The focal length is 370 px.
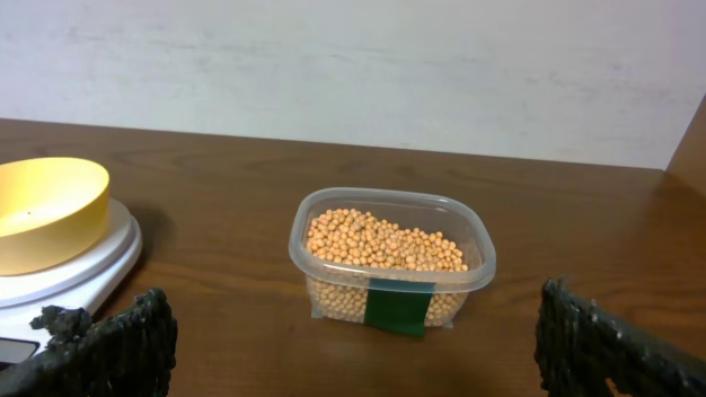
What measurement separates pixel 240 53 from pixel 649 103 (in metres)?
0.621

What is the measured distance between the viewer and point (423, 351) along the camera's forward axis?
11.06 inches

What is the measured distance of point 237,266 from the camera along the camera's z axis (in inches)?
13.76

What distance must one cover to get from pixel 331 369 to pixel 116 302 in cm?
19.1

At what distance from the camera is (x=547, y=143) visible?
594 mm

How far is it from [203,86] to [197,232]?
283mm

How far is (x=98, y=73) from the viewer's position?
56.0 cm

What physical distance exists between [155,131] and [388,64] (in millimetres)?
403

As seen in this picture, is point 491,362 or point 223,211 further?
point 223,211

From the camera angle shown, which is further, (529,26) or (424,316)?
(529,26)

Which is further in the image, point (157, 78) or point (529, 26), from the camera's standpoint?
point (157, 78)

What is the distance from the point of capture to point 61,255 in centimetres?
26.9

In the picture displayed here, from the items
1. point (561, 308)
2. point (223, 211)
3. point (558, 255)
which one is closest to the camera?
point (561, 308)

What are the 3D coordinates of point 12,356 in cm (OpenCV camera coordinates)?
(-22.4, 10.4, 23.7)

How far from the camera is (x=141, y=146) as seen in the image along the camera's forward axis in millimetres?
565

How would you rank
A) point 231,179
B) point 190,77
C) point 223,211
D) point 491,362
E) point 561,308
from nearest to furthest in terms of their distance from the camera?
point 561,308
point 491,362
point 223,211
point 231,179
point 190,77

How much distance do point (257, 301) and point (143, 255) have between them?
5.27 inches

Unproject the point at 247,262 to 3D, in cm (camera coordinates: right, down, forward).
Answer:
(-10.3, 6.2, 35.5)

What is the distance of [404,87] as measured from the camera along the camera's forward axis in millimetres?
555

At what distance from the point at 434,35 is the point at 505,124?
0.181m

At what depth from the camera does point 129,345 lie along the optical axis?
7.8 cm

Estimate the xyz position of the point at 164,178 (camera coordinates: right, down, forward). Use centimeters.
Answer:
(-25.2, -2.6, 48.3)

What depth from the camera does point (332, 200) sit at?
0.336m
